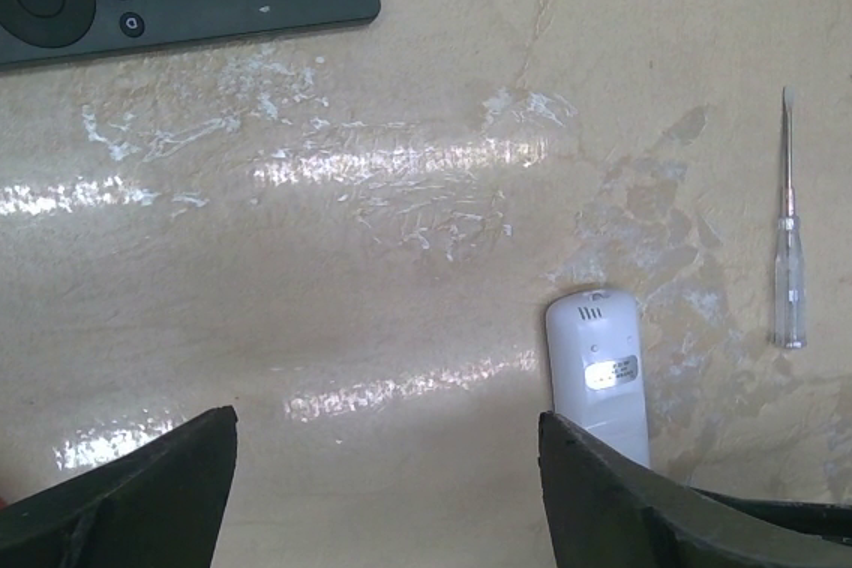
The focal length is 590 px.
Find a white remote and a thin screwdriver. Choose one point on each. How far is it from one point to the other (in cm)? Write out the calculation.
White remote: at (593, 324), depth ~ 26.2 cm
Thin screwdriver: at (789, 261), depth ~ 30.5 cm
Offset across the image ~ 12.2 cm
Depth offset = 30.5 - 26.2 = 4.3 cm
Straight-line distance = sqrt(offset across the image**2 + depth offset**2) = sqrt(12.2**2 + 4.3**2) = 12.9 cm
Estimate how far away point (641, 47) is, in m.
0.272
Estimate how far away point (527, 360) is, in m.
0.278
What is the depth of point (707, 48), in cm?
28.2
